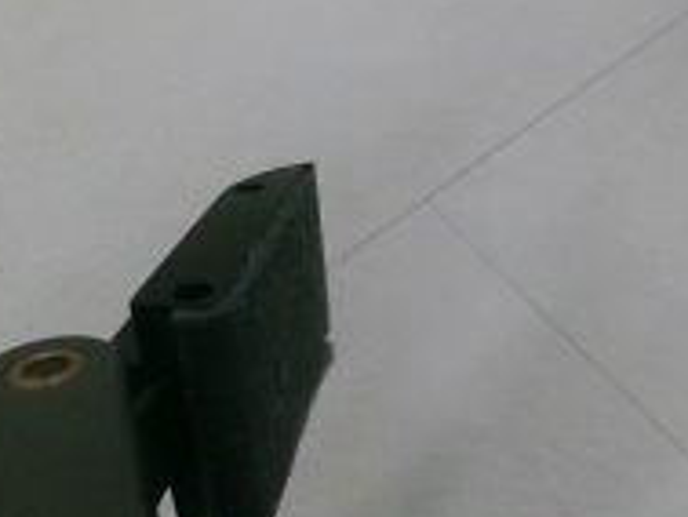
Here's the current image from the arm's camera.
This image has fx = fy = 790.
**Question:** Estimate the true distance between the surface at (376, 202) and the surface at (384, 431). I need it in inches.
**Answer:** 2.1 in

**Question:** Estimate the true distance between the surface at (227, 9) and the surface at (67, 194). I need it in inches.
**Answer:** 2.5 in

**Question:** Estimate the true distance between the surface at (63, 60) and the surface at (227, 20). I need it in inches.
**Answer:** 1.6 in

